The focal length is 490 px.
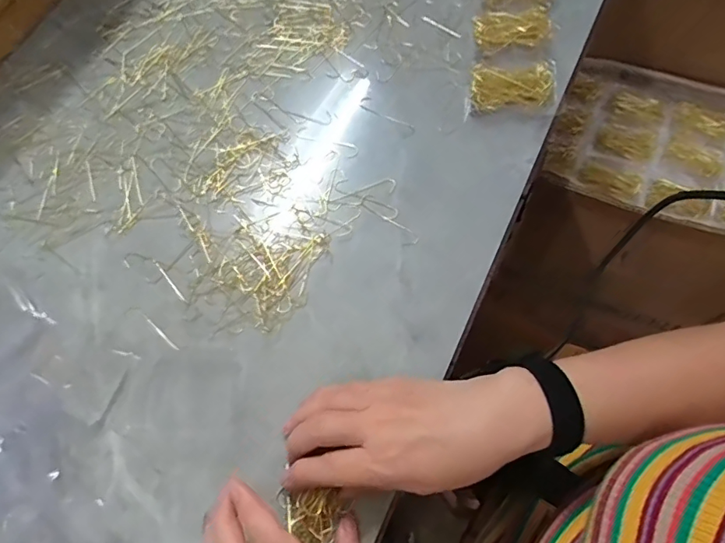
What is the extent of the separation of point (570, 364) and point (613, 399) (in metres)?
0.033

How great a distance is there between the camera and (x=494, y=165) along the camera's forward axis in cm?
44.7

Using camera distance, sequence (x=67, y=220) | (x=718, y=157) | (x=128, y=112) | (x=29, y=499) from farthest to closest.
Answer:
(x=718, y=157), (x=128, y=112), (x=67, y=220), (x=29, y=499)

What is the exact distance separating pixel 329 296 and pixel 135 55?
35.4 centimetres

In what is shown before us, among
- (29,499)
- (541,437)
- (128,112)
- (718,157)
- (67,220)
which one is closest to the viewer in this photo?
(541,437)

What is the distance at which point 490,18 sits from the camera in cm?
50.3

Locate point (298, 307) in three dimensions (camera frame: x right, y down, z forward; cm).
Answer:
(-5.2, 2.9, 39.2)

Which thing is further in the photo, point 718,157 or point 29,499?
point 718,157

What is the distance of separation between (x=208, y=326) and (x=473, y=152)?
0.912 feet

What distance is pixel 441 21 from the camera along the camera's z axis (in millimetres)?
518

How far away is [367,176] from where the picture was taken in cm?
44.2

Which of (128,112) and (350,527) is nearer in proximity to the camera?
(350,527)

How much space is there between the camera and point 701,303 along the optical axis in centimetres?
65.1

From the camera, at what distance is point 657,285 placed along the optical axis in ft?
2.137

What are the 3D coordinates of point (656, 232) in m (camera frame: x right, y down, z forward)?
(0.309, -0.040, 0.522)

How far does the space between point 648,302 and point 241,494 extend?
0.638m

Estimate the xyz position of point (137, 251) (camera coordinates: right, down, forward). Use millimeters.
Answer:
(-197, -17, 422)

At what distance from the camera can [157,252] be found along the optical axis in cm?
42.1

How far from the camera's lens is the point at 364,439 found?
1.016 feet

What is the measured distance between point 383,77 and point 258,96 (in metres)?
0.127

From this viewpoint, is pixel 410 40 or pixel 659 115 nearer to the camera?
pixel 410 40

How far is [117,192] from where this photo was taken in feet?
1.476

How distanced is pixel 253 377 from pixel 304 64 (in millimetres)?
323
